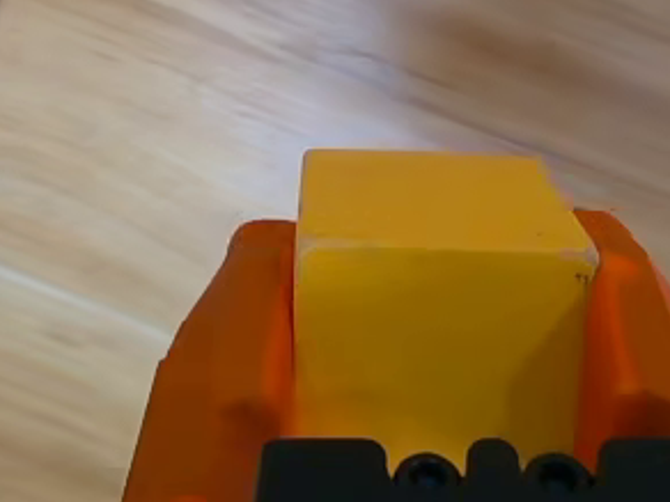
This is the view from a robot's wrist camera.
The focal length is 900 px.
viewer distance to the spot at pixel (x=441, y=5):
22.9 cm
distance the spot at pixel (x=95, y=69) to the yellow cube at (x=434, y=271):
16.0 cm
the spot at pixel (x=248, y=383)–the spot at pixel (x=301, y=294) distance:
1.9 cm
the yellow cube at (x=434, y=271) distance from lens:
12.0 cm
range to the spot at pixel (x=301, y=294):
12.2 cm
